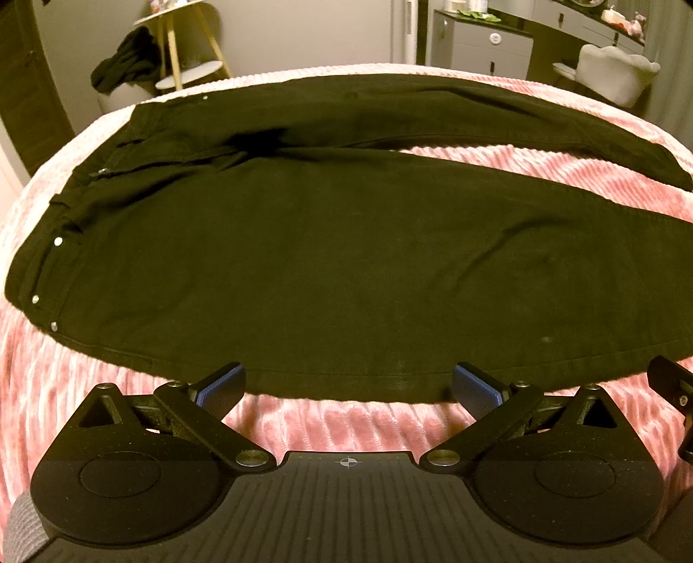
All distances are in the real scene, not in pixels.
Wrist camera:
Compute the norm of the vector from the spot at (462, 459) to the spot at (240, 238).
About 20.7 cm.
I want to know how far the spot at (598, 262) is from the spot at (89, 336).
About 39.8 cm.
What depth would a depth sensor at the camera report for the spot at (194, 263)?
About 21.2 cm.
